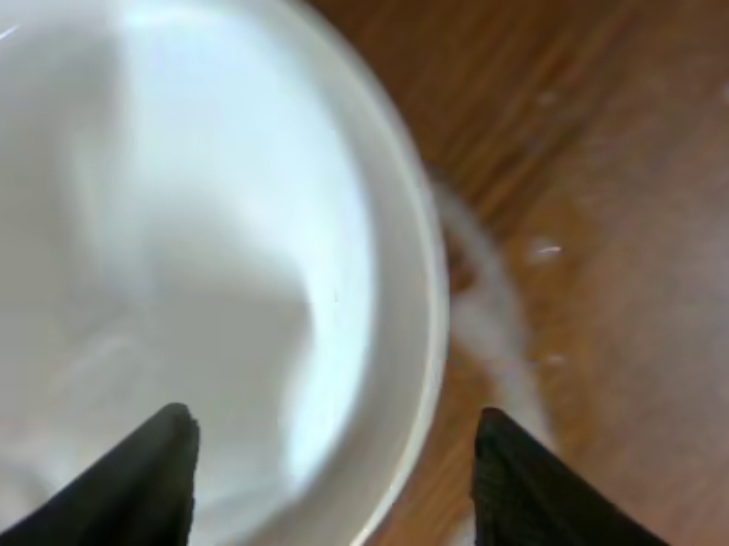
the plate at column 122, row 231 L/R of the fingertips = Left
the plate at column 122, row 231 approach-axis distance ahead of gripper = 3.4 in
